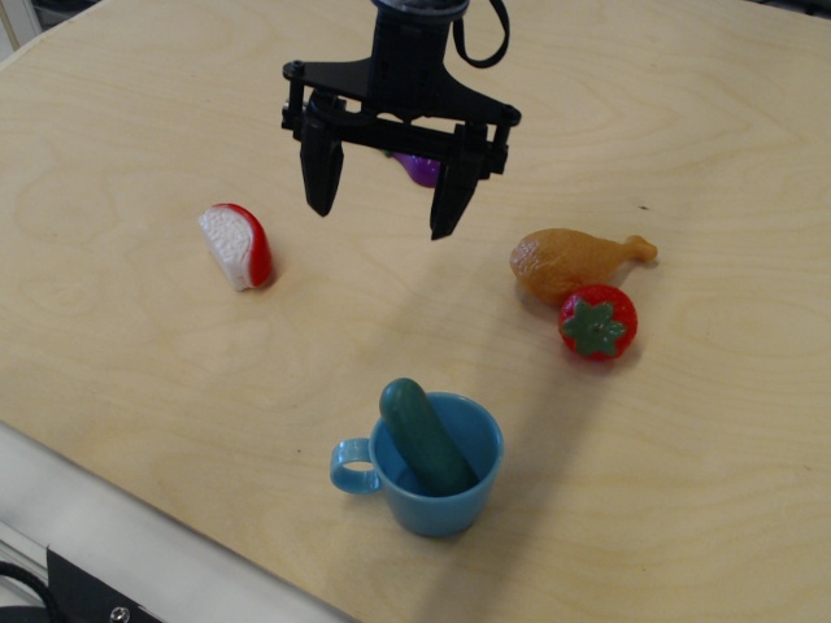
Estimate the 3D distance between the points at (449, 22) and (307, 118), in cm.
7.7
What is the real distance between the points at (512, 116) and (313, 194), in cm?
9.8
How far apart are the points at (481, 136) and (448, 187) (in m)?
0.026
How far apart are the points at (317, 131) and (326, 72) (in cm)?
2.6
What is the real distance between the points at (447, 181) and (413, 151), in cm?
2.1
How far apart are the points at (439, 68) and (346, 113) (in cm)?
5.5
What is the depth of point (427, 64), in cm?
31.7
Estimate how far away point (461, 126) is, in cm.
36.1
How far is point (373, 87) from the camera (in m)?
0.328
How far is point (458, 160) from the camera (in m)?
0.343
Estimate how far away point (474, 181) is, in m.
0.350
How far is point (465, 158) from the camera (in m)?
0.342
